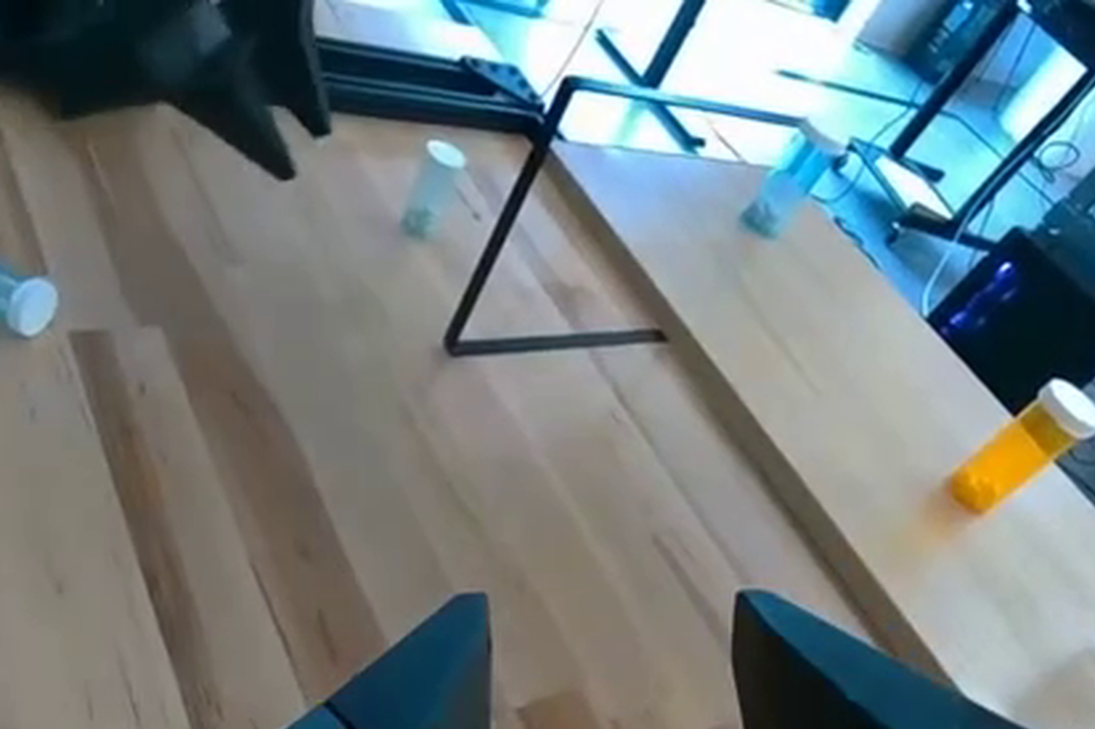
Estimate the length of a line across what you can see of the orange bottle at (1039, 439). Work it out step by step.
Physical span ≈ 6.5 cm
Edges: (969, 507), (1085, 395)
Span in pixels = sqrt((1085 - 969)^2 + (507 - 395)^2) = 161 px
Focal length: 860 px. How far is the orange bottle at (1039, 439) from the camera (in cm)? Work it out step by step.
Depth = focal length * physical span / span in pixels = 860 * 6.5 / 161 = 34.7 cm
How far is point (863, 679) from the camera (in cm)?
7.9
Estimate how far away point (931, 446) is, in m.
0.40
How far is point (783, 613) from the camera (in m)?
0.10
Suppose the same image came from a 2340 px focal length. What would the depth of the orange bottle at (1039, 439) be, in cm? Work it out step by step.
Depth = focal length * physical span / span in pixels = 2340 * 6.5 / 161 = 94.5 cm
